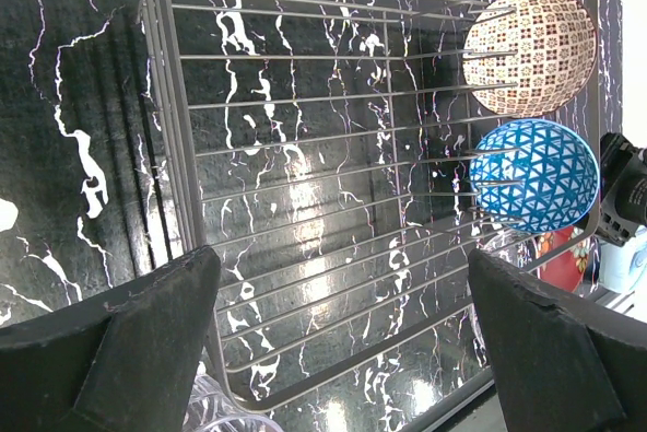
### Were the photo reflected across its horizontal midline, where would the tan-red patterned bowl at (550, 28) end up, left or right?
right

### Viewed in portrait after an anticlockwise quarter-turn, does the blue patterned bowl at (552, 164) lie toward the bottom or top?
top

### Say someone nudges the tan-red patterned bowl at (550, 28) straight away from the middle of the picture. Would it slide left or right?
right

